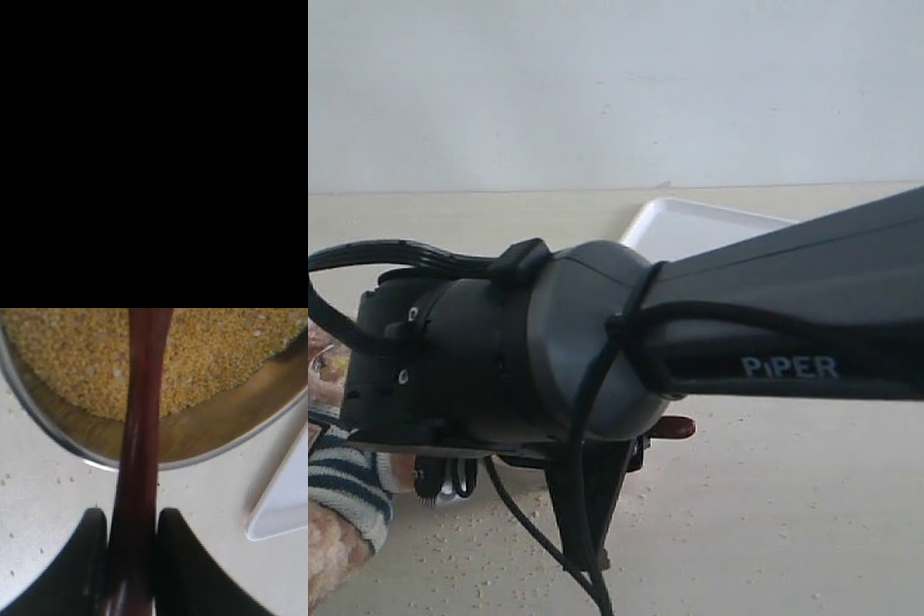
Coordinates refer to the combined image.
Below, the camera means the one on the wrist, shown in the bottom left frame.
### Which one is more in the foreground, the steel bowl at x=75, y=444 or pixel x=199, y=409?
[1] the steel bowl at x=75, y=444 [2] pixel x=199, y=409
1

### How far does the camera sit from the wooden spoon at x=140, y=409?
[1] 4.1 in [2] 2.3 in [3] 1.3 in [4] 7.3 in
1

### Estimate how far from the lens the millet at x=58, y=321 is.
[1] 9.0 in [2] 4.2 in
2

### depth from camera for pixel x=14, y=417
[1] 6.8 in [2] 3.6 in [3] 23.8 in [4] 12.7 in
1

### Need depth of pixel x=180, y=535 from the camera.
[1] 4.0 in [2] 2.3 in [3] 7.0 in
1

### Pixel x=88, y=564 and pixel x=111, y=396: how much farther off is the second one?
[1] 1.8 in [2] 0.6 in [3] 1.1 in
1

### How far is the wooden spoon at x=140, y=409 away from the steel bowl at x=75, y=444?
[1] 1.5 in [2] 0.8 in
2

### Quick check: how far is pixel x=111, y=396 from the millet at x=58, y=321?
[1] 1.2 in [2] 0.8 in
1

